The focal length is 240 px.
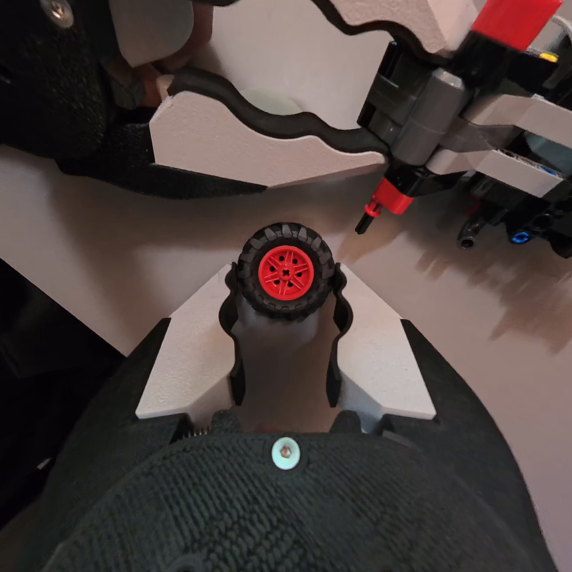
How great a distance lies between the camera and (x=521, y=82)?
0.220 feet

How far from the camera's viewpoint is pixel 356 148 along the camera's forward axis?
0.285 ft

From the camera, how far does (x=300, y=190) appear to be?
0.147 m

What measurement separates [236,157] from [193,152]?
0.047 feet

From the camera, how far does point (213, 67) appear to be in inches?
5.33

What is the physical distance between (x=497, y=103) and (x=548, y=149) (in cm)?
4.4

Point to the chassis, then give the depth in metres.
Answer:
(433, 124), 0.072 metres

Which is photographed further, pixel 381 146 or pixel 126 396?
pixel 381 146

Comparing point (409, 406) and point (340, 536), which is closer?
point (340, 536)

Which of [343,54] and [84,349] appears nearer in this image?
[343,54]

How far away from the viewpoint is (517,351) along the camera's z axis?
0.163m

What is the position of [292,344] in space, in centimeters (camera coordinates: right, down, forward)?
(0.4, 3.9, 16.3)

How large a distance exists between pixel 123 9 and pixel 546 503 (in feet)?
1.190

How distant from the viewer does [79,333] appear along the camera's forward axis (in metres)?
0.167

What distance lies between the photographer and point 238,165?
8.7cm

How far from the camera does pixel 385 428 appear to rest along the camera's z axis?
0.205ft

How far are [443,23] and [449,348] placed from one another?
16.6 centimetres

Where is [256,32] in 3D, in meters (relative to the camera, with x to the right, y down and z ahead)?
(-0.017, -0.141, 0.133)
